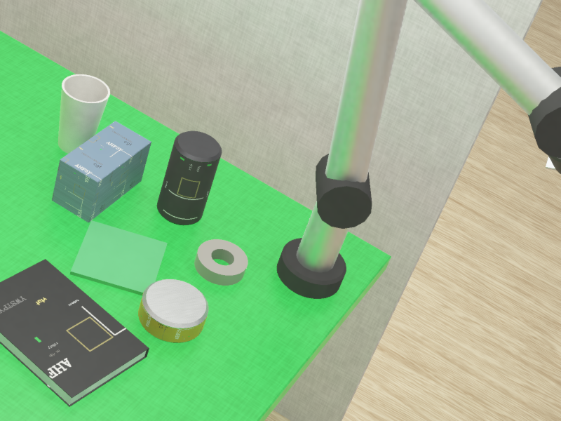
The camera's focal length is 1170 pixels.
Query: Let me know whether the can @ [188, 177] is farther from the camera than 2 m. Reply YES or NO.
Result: NO
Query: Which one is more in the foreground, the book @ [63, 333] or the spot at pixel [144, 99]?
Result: The book @ [63, 333]
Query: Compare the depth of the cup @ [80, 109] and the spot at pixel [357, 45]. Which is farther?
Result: The cup @ [80, 109]
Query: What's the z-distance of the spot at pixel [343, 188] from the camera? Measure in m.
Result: 1.47 m
